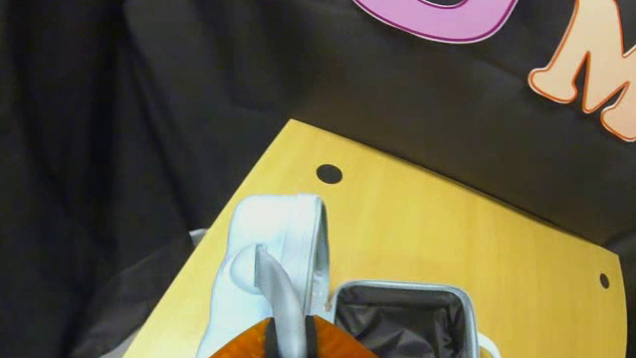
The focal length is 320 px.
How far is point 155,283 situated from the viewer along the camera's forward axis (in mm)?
701

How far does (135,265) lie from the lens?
2.234 feet

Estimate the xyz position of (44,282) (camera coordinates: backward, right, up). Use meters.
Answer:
(-0.395, -0.502, -0.212)

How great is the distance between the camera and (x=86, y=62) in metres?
0.35

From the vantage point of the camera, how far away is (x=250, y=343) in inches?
3.87

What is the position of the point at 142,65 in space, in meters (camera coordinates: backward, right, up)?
(-0.485, -0.314, 0.242)

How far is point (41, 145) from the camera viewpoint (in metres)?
0.33

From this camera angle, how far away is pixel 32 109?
0.29 meters

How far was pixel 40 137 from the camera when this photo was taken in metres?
0.32

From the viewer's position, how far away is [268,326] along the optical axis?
0.11 metres

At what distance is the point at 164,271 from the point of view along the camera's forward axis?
72.3 centimetres

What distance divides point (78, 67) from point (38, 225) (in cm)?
29.3

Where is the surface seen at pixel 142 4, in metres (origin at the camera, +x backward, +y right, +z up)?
(-0.382, -0.272, 0.325)
